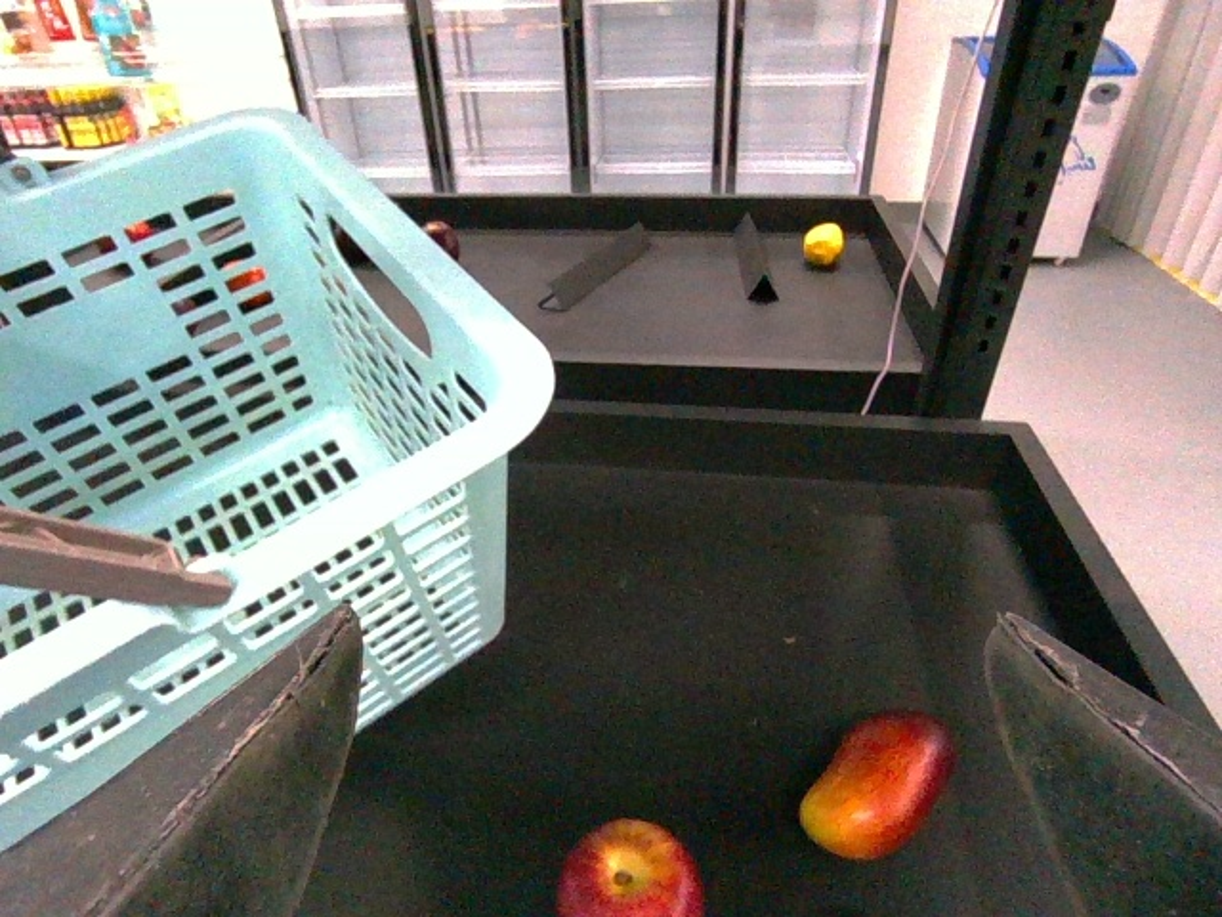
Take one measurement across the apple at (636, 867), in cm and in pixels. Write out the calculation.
Physical size: about 7.3 cm
Endpoints: (564, 867), (695, 867)
Size in the image = 695 - 564 = 131 px
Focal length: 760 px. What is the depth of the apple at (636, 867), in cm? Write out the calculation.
Distance from the camera = focal length * physical size / size in the image = 760 * 7.3 / 131 = 42.4 cm
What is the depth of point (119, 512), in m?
0.446
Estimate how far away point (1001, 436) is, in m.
0.750
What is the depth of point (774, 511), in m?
0.766
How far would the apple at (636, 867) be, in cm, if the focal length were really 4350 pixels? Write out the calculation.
Distance from the camera = focal length * physical size / size in the image = 4350 * 7.3 / 131 = 242.4 cm
